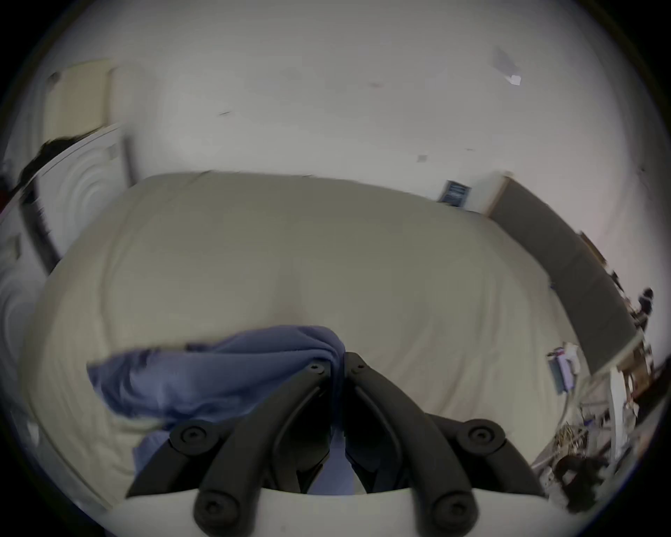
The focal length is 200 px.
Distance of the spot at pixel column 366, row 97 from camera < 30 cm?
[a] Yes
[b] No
b
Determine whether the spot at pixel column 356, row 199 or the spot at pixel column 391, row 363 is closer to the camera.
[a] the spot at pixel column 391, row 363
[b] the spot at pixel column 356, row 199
a
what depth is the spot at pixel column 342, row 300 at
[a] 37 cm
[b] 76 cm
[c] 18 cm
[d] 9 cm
a
